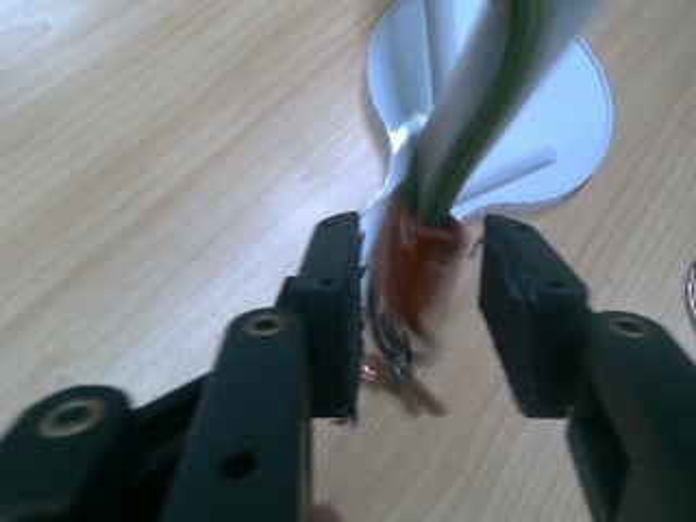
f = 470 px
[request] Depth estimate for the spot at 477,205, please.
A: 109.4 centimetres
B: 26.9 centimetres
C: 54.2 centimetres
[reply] B
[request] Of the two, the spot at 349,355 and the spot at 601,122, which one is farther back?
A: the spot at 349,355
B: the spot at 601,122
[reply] B
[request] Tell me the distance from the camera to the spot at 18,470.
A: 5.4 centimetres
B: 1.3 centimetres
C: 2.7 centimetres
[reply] A
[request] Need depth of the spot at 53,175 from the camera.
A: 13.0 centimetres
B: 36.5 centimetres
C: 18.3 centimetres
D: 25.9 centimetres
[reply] D
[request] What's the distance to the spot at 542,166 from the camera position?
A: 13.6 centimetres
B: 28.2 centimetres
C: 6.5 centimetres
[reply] B
